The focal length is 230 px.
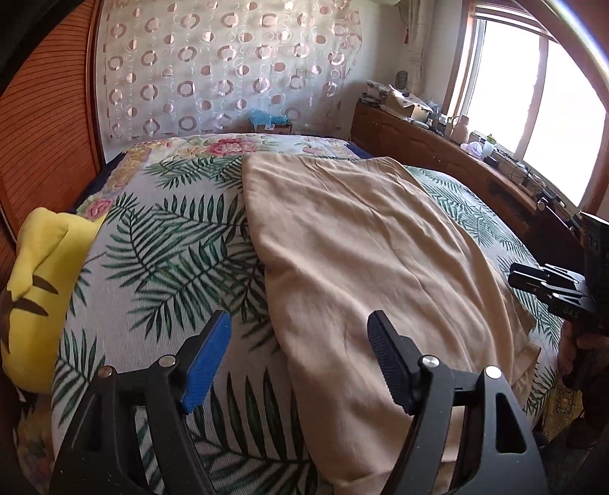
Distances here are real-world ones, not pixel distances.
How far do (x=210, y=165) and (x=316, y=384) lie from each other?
1.019 feet

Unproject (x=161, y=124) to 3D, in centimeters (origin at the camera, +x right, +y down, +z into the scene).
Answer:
(-112.0, -107.6, 147.0)

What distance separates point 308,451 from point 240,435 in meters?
0.037

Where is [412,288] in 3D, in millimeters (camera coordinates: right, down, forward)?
(89, 26, 168)

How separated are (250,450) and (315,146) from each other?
132.4cm

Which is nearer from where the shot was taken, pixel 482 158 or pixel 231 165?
pixel 231 165

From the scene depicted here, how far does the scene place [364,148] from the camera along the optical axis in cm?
191.1

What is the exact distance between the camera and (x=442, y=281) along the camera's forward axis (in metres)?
0.179

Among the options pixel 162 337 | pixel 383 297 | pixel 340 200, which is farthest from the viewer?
pixel 340 200

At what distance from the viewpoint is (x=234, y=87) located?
4.852 ft

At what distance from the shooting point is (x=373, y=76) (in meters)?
1.654

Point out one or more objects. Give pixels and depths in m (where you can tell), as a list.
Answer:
- floral quilt (213,147): 1.019 m
- yellow plush toy (42,293)
- palm-leaf bedspread (171,267): 0.171 m
- beige garment (365,267): 0.179 m
- window (533,107)

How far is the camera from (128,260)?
16.9 centimetres

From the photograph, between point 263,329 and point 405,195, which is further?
point 405,195

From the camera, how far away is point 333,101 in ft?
5.817

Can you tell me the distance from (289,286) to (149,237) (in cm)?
14.4

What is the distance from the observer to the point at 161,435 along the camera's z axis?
0.040m

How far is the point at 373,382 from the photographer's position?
10.9 cm
